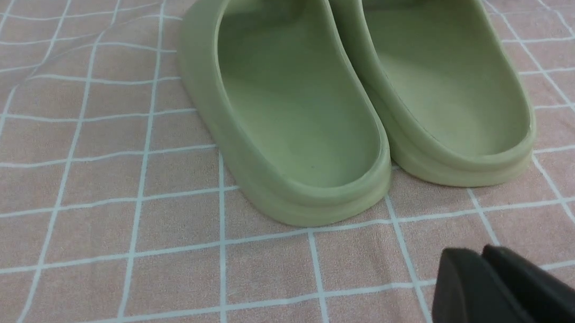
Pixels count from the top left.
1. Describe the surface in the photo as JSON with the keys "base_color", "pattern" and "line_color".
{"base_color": "dusty pink", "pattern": "grid", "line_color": "pale blue"}
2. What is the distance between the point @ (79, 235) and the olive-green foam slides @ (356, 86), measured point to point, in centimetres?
I get 18.2 centimeters.
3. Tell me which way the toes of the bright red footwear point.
The footwear is muted green, not bright red.
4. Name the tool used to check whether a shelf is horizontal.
A spirit level
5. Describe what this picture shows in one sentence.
A pair of green, thick-soled slip-on shoes rests on a pinkish surface with a pale blue grid pattern, with a dark gripper tip at the lower right.
